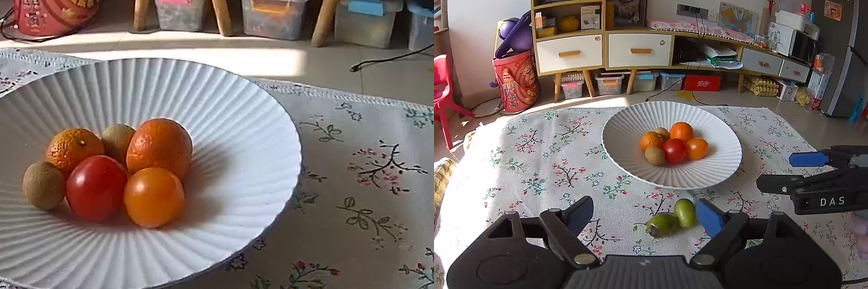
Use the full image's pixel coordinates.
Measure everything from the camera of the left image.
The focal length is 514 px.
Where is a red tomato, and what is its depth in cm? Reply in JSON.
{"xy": [97, 188], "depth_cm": 27.0}
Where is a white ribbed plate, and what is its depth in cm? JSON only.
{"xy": [252, 142], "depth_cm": 29.8}
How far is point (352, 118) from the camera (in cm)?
37.4
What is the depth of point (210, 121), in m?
0.33
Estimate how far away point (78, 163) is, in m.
0.29
